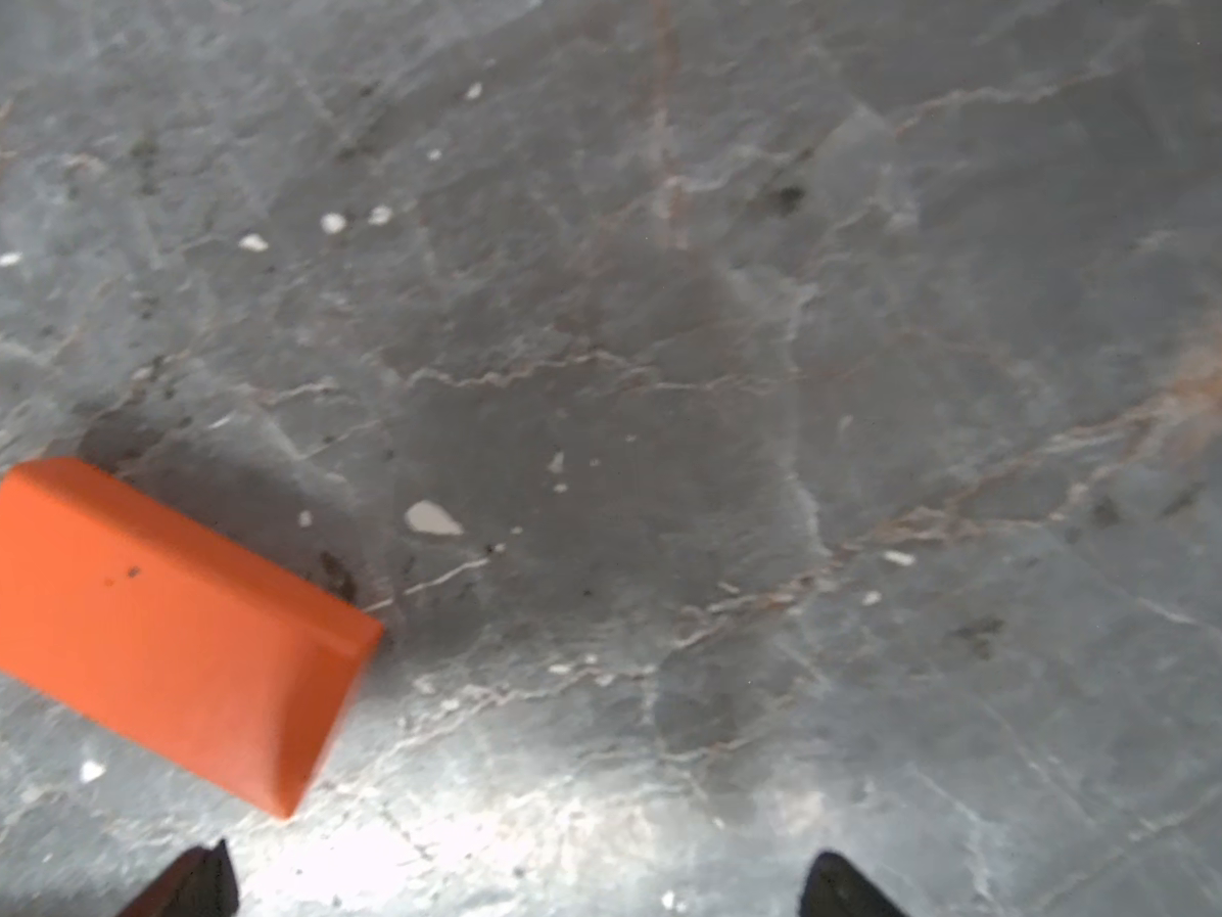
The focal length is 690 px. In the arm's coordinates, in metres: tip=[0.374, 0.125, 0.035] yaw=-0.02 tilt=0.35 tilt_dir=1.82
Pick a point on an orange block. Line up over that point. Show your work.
Orange block: at (118, 605)
Spot straight below the gripper: (520, 782)
Offset right in the picture ≈ -0.059 m
Offset up in the picture ≈ 0.033 m
Picture right, in the arm's axes = (cos(yaw), sin(yaw)) = (cos(-0.02), sin(-0.02)) = (1.000, -0.020)
Picture up, in the arm's axes = (-sin(yaw), cos(yaw)) = (0.020, 1.000)
Move = offset right × picture right + offset up × picture up = -0.059 × (1.000, -0.020) + 0.033 × (0.020, 1.000) = (-0.058, 0.034) m
Goal = tip + move = (0.374, 0.125) + (-0.058, 0.034) = (0.316, 0.159) m
Distance to move = √((-0.058)² + 0.034²) = 0.067 m
Lined up to begin with (within 0.02 m)? 0.067 ≥ 0.02, so no
